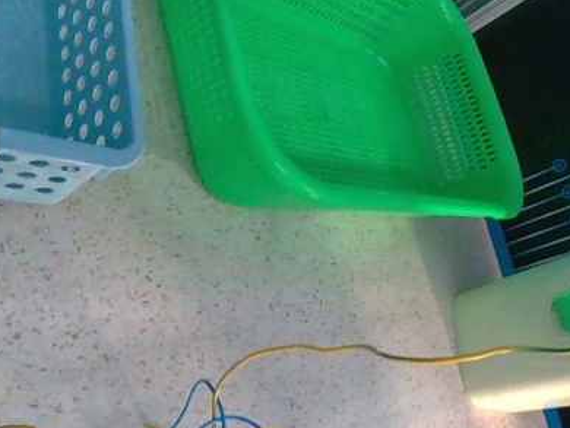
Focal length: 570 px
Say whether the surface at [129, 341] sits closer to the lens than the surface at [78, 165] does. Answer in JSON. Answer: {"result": false}
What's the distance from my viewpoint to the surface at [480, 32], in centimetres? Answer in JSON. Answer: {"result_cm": 80.7}
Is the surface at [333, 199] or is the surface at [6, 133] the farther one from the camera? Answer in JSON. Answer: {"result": "surface at [333, 199]"}
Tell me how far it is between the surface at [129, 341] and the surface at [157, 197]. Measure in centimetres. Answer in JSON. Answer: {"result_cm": 9.8}
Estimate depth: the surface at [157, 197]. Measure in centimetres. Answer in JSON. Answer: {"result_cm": 37.8}
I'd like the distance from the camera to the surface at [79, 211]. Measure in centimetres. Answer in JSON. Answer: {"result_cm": 33.7}
